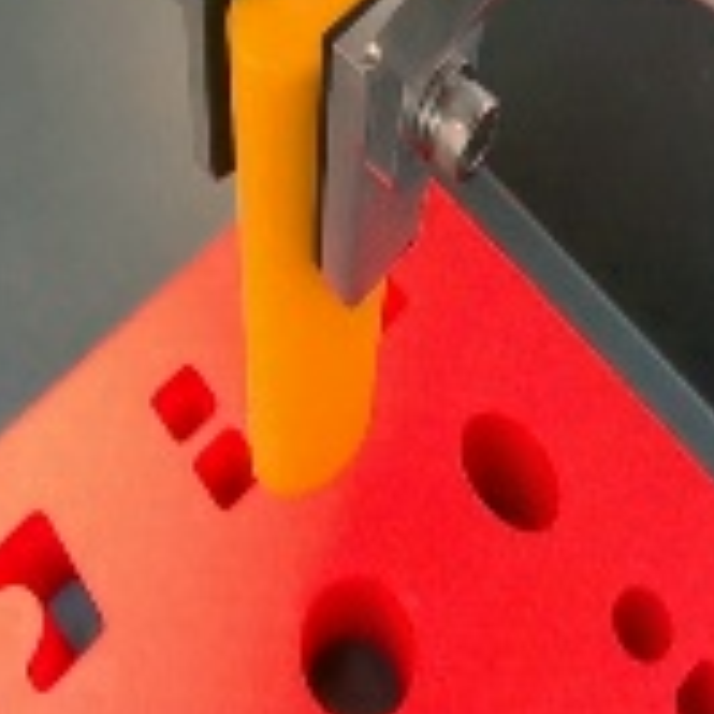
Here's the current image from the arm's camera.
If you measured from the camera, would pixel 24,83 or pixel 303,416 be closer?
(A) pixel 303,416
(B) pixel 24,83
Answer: A
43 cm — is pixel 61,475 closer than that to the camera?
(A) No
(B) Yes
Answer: B
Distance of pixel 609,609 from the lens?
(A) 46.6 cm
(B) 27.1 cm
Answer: B
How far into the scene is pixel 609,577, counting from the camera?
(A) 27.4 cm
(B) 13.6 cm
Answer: A
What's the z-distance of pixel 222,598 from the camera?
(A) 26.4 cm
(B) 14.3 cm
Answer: A
